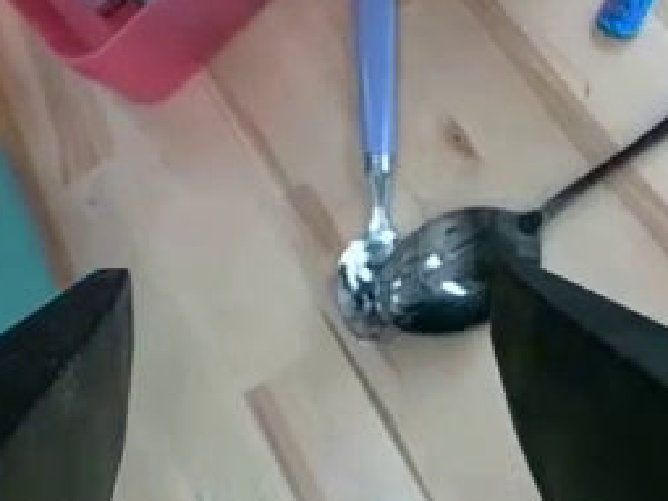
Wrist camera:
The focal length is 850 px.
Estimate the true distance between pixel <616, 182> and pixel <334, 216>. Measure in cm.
approximately 11.1 centimetres

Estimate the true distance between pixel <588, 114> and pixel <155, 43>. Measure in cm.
approximately 18.0 centimetres

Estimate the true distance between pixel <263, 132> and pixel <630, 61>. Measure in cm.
approximately 15.5 centimetres

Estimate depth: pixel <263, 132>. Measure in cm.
approximately 38.0 centimetres

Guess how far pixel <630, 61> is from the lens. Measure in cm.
approximately 34.9 centimetres

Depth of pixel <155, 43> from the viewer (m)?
approximately 0.356 metres

